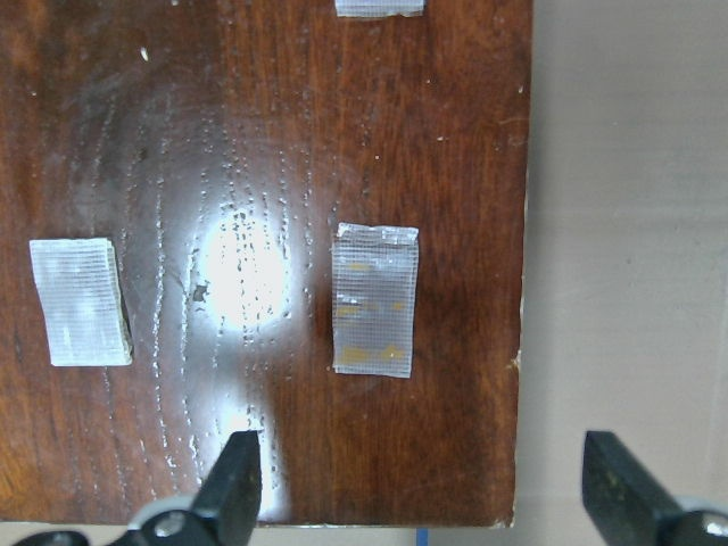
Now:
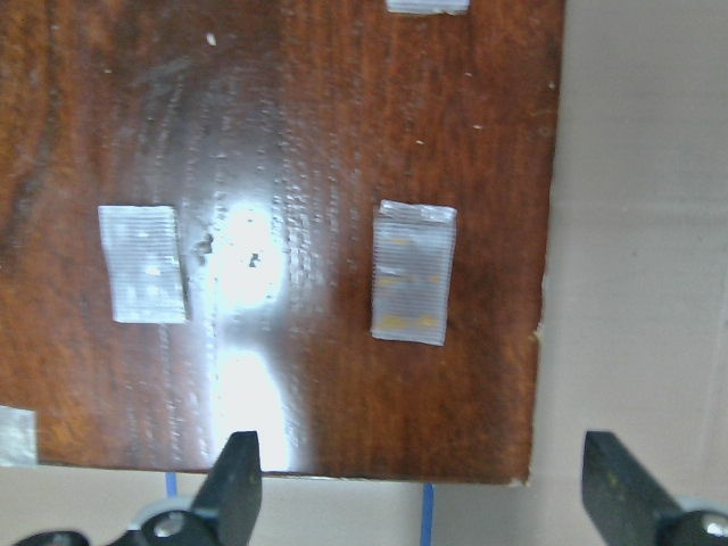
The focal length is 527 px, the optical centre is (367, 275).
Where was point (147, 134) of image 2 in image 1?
[79, 161]
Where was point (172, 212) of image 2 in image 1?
[109, 244]
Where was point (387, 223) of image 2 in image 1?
[345, 247]
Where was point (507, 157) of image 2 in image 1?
[474, 171]
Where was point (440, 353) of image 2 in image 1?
[409, 386]
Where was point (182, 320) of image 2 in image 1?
[123, 361]
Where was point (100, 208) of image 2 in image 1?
[31, 243]
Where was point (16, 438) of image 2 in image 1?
out of view
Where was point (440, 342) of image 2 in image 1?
[409, 375]
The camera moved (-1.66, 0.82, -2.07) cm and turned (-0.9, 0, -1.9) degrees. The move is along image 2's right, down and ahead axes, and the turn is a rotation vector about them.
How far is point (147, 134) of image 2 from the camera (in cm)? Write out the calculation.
Same point in image 1: (79, 161)
Lens distortion: small
Without the rotation = (79, 161) rotated by (0.9, 0, 1.9) degrees = (82, 143)
Parallax in x = 82 - 147 = -65 px
Pixels from centre = 82 - 367 = -285 px
Depth = (focal length * move right - pixels from centre * move ahead) / parallax = (527 * (-1.66) - (-285) * (-2.07)) / (-65) = (-874.82 - 589.95) / (-65) = -1464.77 / (-65) = 22.5 cm
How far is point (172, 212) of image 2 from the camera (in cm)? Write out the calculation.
Same point in image 1: (109, 244)
Lens distortion: small
Without the rotation = (109, 244) rotated by (0.9, 0, 1.9) degrees = (110, 227)
Parallax in x = 110 - 172 = -62 px
Pixels from centre = 110 - 367 = -257 px
Depth = (focal length * move right - pixels from centre * move ahead) / parallax = (527 * (-1.66) - (-257) * (-2.07)) / (-62) = (-874.82 - 531.99) / (-62) = -1406.81 / (-62) = 22.7 cm
